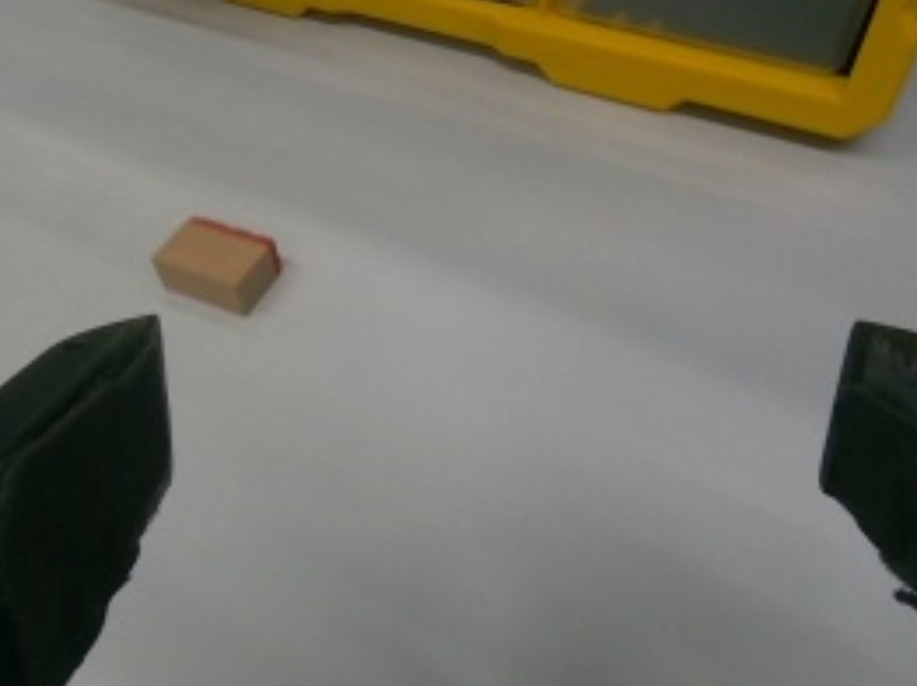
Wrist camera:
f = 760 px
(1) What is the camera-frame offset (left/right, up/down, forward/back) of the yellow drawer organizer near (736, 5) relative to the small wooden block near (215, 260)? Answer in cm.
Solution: 18.4 cm to the right, 9.5 cm up and 2.5 cm forward
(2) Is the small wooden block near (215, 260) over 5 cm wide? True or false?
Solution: false
